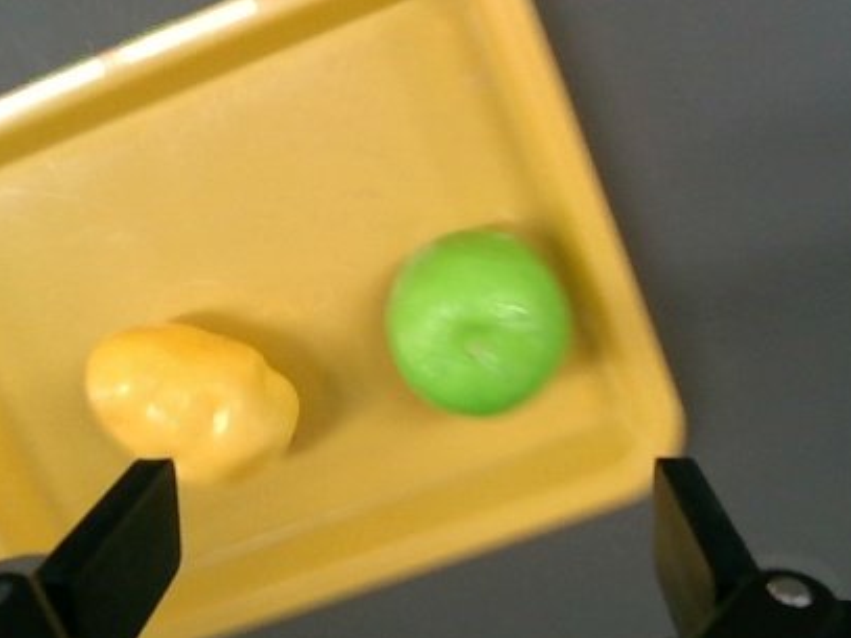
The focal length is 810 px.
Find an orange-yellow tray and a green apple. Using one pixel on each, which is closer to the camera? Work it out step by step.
Orange-yellow tray: at (235, 172), depth ≈ 36.2 cm
Green apple: at (477, 308), depth ≈ 30.5 cm
Compare the depths: 30.5 < 36.2
Closer to the camera: green apple
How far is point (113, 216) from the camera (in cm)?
36.6
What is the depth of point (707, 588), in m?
0.115
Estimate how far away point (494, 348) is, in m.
0.305
